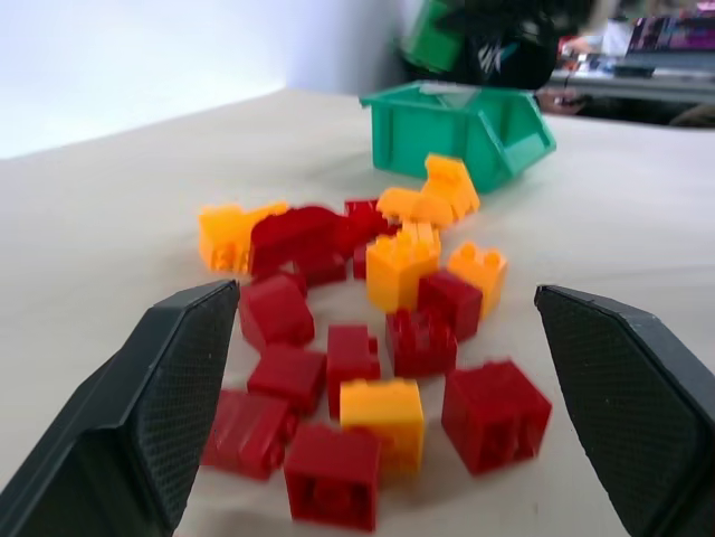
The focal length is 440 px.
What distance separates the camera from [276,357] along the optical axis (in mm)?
204

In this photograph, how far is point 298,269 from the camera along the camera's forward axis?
0.902 ft

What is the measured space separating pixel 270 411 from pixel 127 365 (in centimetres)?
11.8

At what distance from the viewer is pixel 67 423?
57mm

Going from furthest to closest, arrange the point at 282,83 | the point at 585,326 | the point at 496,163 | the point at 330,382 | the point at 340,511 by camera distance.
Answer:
the point at 282,83, the point at 496,163, the point at 330,382, the point at 340,511, the point at 585,326

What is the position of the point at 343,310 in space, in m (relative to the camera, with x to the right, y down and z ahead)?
(-0.008, 0.024, 0.265)

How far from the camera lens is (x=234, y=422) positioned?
0.556 ft

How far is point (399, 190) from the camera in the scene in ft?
1.079

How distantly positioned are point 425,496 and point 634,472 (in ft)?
0.361

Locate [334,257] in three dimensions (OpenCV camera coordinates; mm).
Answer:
(-15, -8, 284)

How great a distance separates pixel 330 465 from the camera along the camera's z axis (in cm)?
14.0

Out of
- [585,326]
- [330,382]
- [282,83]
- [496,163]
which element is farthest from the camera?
[282,83]

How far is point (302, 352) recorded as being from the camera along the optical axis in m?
0.207

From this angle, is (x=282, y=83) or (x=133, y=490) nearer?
(x=133, y=490)

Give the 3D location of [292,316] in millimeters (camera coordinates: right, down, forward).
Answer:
(-34, 24, 231)

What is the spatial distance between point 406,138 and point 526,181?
5.52 inches

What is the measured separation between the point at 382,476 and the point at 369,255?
0.123 meters

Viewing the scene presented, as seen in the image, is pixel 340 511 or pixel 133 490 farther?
pixel 340 511

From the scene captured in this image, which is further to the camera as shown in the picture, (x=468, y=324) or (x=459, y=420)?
(x=468, y=324)

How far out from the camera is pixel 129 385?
0.198ft

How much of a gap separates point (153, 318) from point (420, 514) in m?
0.129

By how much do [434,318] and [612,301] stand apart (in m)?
0.141

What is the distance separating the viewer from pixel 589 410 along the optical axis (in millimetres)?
81
